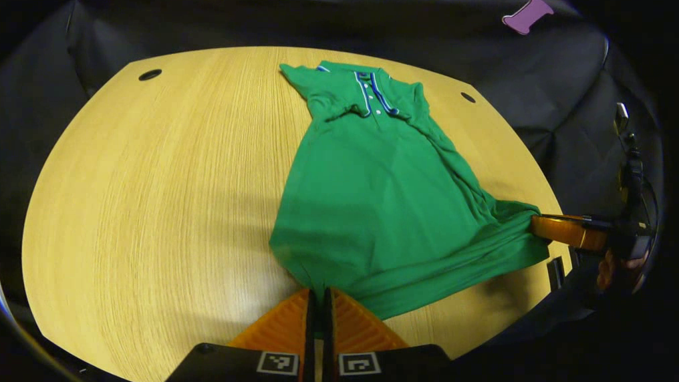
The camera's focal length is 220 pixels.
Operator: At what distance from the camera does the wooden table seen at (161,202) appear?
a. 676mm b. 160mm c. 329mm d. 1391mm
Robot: b. 160mm
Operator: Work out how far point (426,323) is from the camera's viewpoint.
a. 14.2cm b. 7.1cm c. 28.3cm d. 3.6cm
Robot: a. 14.2cm
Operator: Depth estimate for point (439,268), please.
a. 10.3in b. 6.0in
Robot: b. 6.0in
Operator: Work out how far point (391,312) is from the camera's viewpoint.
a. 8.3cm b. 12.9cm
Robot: b. 12.9cm
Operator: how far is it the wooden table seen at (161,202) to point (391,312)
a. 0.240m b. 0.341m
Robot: a. 0.240m
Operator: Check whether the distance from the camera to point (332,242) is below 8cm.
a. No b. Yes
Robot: a. No
